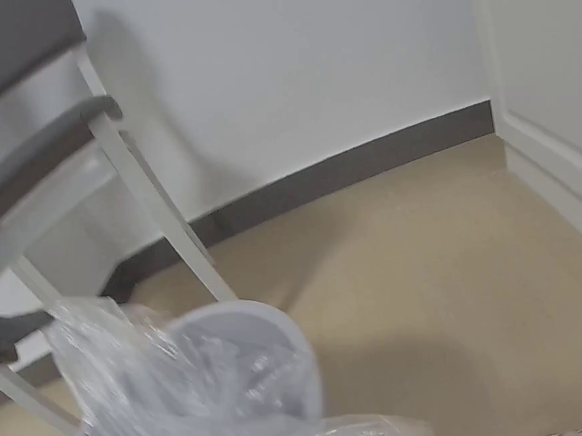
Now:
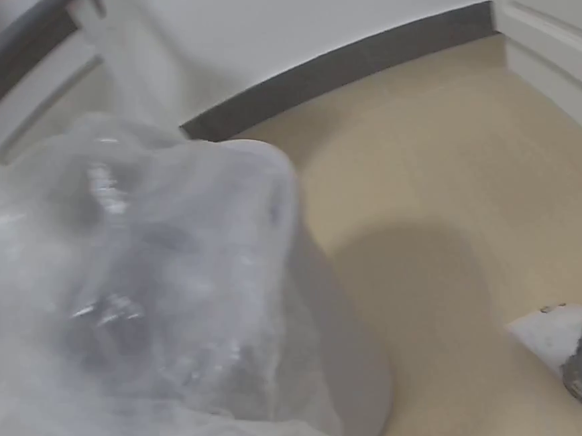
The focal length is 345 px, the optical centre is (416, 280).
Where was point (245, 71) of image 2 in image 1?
[257, 170]
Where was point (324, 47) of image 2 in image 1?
[332, 149]
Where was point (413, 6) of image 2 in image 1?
[416, 108]
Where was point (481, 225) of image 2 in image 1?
[484, 343]
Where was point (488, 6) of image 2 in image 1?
[487, 106]
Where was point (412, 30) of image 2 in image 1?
[415, 131]
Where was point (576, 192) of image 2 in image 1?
[575, 305]
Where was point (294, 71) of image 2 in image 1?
[304, 171]
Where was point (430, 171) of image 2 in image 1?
[435, 284]
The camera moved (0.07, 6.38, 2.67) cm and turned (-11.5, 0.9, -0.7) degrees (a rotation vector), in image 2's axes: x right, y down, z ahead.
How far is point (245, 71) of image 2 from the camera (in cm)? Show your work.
Match in image 1: (257, 170)
Lens distortion: too large to triangulate
Estimated depth ≈ 69.3 cm
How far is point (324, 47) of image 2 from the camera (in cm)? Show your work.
Match in image 1: (332, 149)
Lens distortion: too large to triangulate
Estimated depth ≈ 70.6 cm
